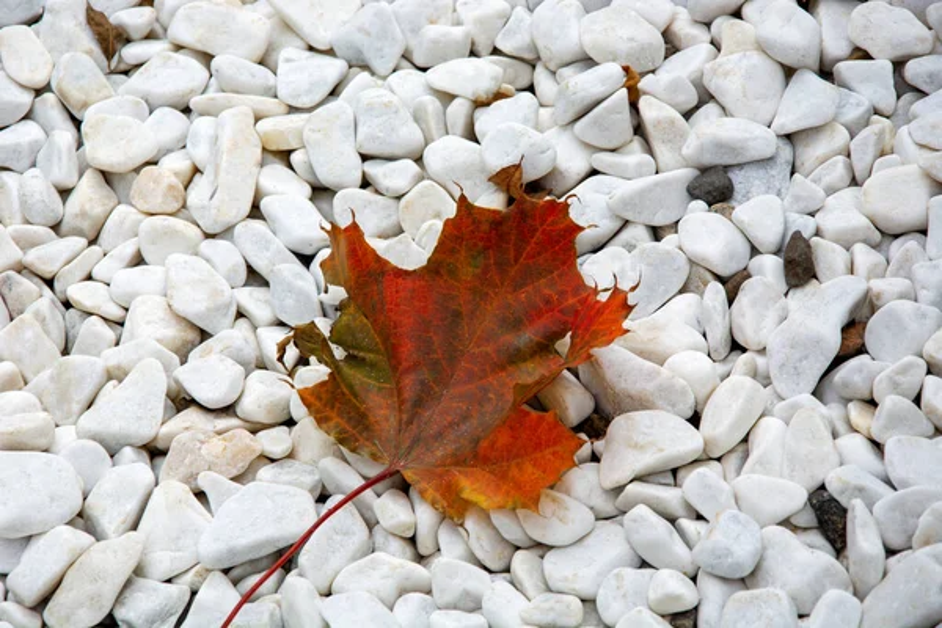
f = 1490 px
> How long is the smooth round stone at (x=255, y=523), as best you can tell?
39 millimetres.
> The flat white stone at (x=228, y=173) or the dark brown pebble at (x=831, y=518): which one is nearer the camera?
The dark brown pebble.
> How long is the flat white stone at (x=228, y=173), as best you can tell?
49 millimetres.
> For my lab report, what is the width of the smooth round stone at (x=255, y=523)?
21 millimetres.
